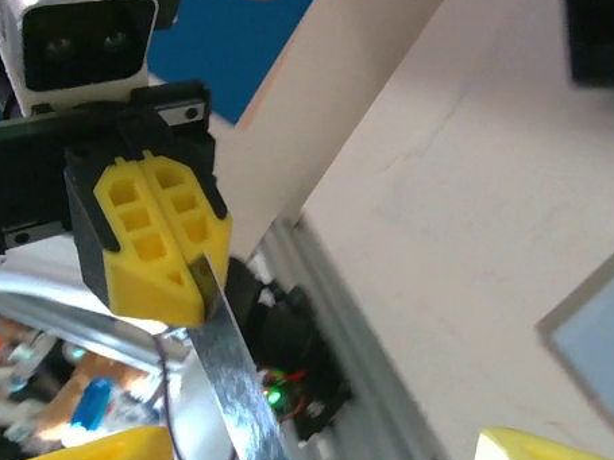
Of the pair the spot at (31,363) and the spot at (387,441), the one farther out is the spot at (31,363).
The nearer to the camera, of the spot at (278,386) and the thin silver card seen at (242,405), is the thin silver card seen at (242,405).
The distance between the lens and the spot at (92,374) is 98.1 cm.
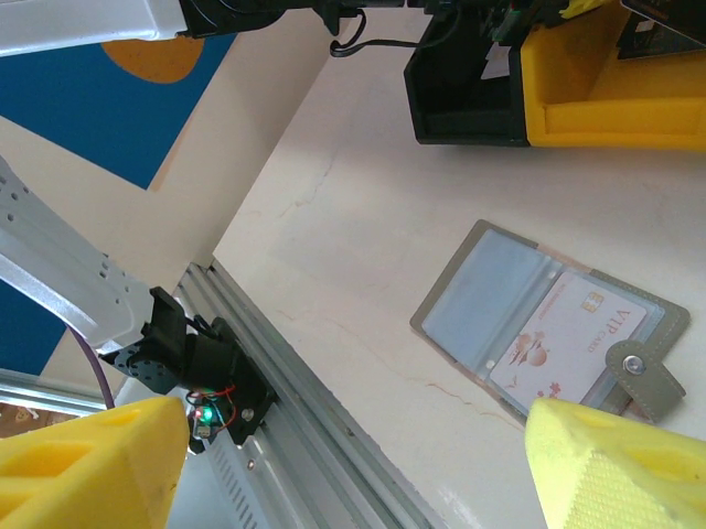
Of the pair the table seen at (332,220) and the card holder seen at (485,291), the one farther out is the table.
The nearer to the camera, of the spot at (151,141) and the spot at (284,320), is the spot at (284,320).
The distance between the lens and the spot at (359,416) is 36.2 cm.
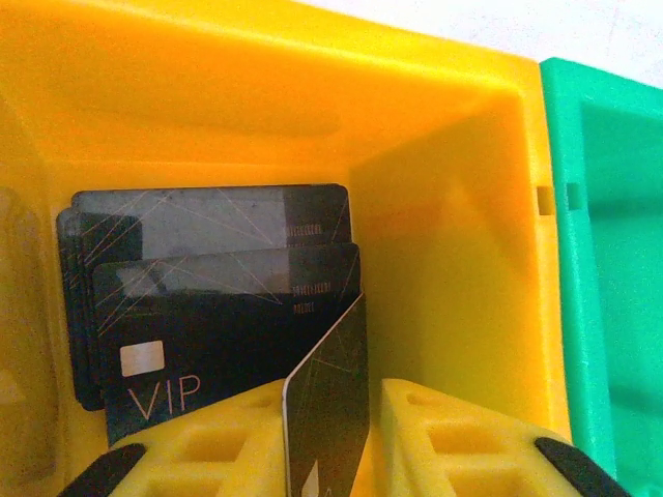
Of the pair the spot at (534,358) and the spot at (442,303), the one farther out is the spot at (442,303).
The nearer to the camera, of the spot at (614,69) and the black card seen at (334,384), is the black card seen at (334,384).
The distance between the lens and the spot at (98,189) is 10.8 cm.
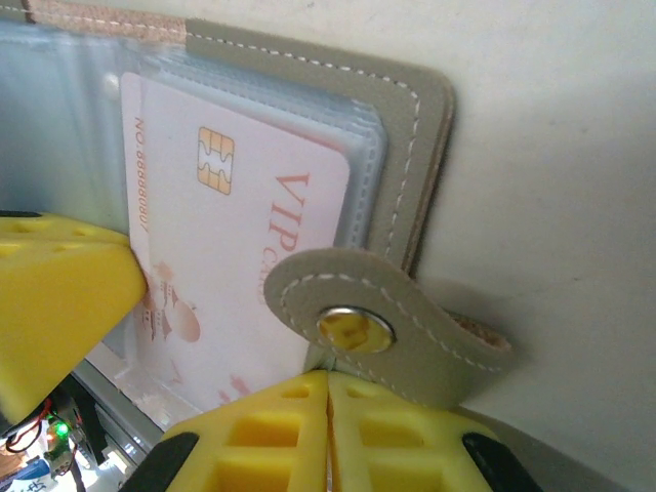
Of the pair the grey strap seen at (431,343) and the spot at (108,25), the one farther out is the spot at (108,25).
The distance between the lens and the spot at (229,126) is 7.3 cm.
